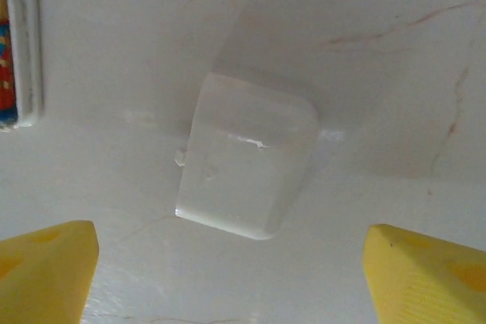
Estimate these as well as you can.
- How wide does the loose white battery cover measure? Answer in m.
= 0.040
- Compute the depth of the loose white battery cover in camera coordinates. Answer in m.
= 0.105
